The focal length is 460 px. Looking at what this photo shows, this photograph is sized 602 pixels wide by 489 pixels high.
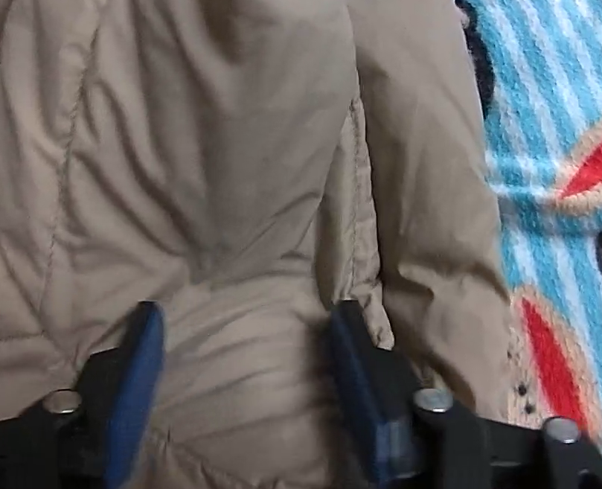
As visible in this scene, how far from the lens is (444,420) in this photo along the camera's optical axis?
0.073 metres

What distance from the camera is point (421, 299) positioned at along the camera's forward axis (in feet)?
0.402

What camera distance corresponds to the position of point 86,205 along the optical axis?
0.423 ft

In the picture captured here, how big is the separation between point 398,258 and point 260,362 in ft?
0.159

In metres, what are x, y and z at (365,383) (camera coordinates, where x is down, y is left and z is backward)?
(0.027, -0.013, -0.087)

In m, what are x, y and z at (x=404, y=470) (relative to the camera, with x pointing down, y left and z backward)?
(0.037, -0.018, -0.067)

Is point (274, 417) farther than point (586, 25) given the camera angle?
No

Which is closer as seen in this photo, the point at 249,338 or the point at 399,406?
the point at 399,406

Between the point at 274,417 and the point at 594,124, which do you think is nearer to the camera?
the point at 274,417

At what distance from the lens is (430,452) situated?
69 mm

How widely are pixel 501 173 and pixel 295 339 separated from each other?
111mm

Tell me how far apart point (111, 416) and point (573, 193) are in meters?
0.176

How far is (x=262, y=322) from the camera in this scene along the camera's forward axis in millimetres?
126

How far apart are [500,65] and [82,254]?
182 mm

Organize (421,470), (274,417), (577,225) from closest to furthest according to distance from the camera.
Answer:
(421,470), (274,417), (577,225)

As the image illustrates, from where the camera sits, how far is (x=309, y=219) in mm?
135

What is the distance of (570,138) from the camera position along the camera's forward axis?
164 mm

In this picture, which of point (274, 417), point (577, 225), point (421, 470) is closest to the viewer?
point (421, 470)

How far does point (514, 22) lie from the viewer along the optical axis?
175 millimetres

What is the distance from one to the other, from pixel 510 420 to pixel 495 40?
0.525 ft

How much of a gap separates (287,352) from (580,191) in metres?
0.132

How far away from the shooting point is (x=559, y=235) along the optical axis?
16.3 centimetres

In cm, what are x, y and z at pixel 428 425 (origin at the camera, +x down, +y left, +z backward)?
(3.1, -2.2, -7.3)
